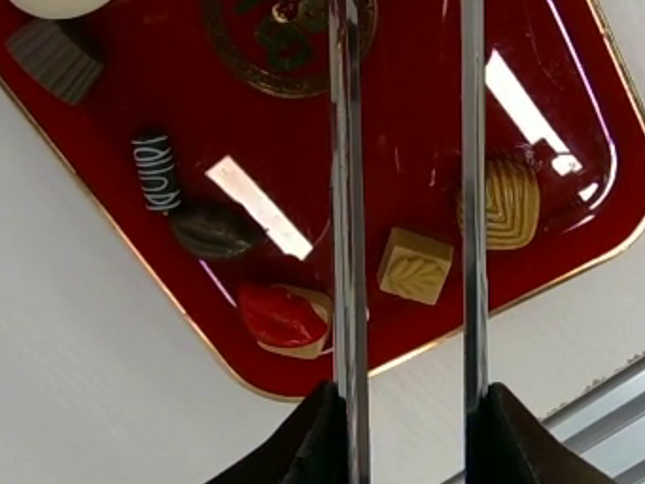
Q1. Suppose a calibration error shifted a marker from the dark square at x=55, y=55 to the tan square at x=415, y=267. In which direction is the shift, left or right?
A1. Right.

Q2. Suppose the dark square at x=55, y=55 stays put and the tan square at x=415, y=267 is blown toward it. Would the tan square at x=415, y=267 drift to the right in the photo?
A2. No.

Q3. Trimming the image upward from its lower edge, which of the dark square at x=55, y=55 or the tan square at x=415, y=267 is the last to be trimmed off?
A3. The dark square.

